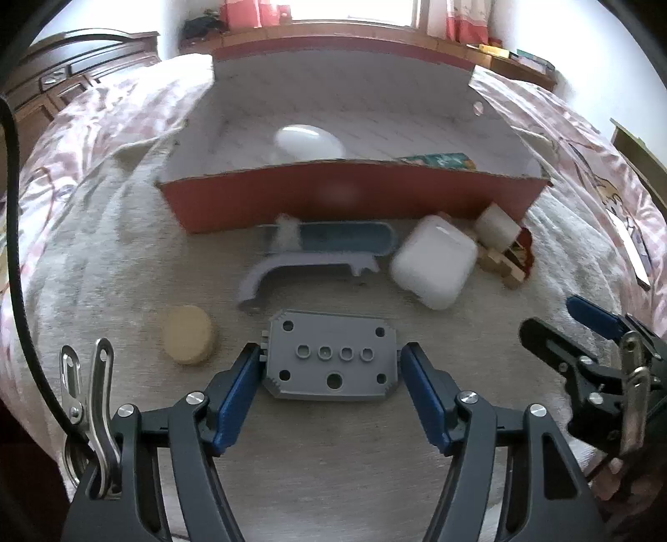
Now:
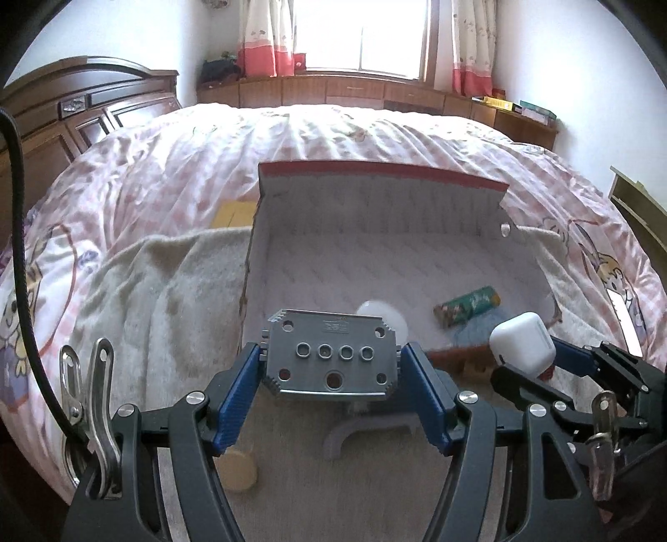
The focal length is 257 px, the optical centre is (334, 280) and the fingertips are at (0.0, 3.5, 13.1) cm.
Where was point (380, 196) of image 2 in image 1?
[335, 74]
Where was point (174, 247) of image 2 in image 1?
[137, 148]
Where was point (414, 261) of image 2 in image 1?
[373, 129]
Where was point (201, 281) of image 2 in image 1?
[156, 166]
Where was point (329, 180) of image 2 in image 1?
[279, 58]
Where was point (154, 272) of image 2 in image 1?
[117, 172]
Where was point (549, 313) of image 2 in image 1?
[535, 173]
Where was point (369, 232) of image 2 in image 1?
[326, 110]
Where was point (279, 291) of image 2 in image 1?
[225, 157]
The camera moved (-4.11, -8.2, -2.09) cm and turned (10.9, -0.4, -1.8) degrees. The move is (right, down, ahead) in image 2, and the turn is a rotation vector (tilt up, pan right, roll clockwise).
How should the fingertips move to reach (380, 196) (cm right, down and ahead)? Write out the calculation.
Same point in image 1: (335, 74)
Lens distortion: too large to triangulate
Depth ≈ 24.9 cm
Right of the camera ≈ 4.8 cm
Down from the camera ≈ -8.5 cm
Offset = (right, down, depth) - fingertips = (4.8, -8.5, 24.9) - (0.0, 3.5, 13.1) = (4.8, -12.0, 11.8) cm
Would the fingertips close on that exact spot? no
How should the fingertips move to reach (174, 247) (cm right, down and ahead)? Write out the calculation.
Same point in image 1: (137, 148)
Lens distortion: too large to triangulate
Depth ≈ 25.7 cm
Right of the camera ≈ -18.7 cm
Down from the camera ≈ -3.9 cm
Offset = (right, down, depth) - fingertips = (-18.7, -3.9, 25.7) - (0.0, 3.5, 13.1) = (-18.7, -7.4, 12.6) cm
Would the fingertips close on that exact spot? no
